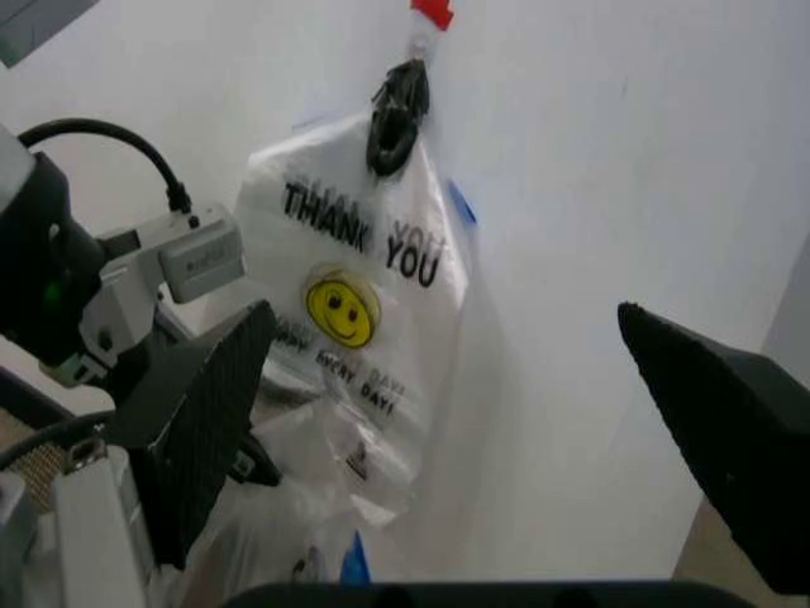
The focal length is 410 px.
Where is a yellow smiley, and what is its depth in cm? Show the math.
Location: (342, 304)
Endpoints: (319, 282), (371, 334)
Apparent size = sqrt((371 - 319)^2 + (334 - 282)^2) = 74 px
Real size: about 9.5 cm
Distance from the camera = focal length * real size / apparent size = 410 * 9.5 / 74 = 52.6 cm
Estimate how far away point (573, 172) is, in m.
0.531
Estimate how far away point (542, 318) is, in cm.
54.8
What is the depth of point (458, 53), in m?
0.549
